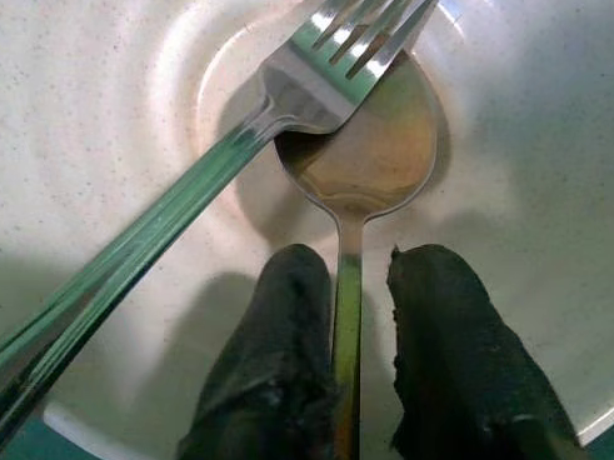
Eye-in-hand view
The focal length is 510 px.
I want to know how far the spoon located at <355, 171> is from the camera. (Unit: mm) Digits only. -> 135
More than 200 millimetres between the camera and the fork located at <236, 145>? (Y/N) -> N.
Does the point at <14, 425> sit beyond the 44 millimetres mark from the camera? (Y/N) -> Y.
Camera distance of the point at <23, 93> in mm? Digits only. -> 112
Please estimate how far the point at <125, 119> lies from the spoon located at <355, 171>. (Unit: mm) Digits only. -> 60
